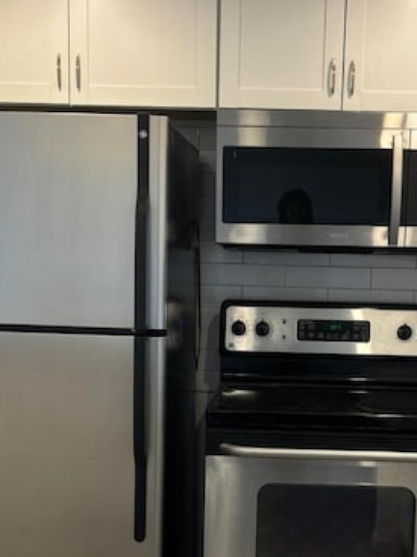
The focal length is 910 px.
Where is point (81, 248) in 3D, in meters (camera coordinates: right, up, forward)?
(-0.34, 0.08, 2.46)

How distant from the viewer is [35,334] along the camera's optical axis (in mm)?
2480

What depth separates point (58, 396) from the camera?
248 cm

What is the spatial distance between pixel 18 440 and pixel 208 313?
0.94 meters

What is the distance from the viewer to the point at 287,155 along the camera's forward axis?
9.27 feet

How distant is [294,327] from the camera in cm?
308

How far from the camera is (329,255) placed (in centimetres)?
316

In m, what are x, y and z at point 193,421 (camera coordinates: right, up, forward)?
(-0.05, -0.49, 3.09)

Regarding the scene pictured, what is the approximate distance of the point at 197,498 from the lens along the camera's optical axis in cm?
326

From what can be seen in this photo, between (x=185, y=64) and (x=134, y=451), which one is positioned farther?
(x=185, y=64)

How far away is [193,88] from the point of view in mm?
2881

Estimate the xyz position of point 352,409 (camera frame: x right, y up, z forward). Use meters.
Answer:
(0.42, -0.38, 2.63)

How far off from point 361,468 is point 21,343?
1.00 metres

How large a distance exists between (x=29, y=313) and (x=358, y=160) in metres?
1.09

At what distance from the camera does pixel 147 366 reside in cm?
244

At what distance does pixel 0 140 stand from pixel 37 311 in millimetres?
455

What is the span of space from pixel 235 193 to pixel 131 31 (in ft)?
1.88

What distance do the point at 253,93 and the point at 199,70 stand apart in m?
0.18

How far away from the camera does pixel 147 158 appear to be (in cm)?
245

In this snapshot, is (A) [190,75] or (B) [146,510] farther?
(A) [190,75]
